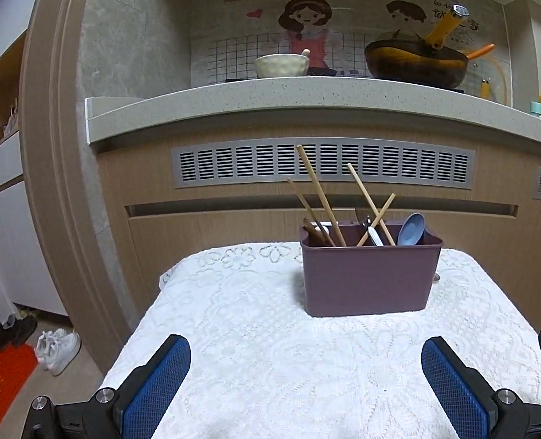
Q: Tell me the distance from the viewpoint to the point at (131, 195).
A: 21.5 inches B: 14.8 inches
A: A: 21.5 inches
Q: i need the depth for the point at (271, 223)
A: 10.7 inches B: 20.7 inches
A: B: 20.7 inches
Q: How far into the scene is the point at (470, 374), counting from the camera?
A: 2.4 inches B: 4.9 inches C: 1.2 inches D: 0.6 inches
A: A: 2.4 inches
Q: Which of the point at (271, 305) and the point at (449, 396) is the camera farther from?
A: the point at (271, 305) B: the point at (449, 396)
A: A: the point at (271, 305)
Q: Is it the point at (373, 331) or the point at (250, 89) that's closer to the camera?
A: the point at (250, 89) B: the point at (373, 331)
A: B: the point at (373, 331)
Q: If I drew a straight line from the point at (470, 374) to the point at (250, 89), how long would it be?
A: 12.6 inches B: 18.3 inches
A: B: 18.3 inches
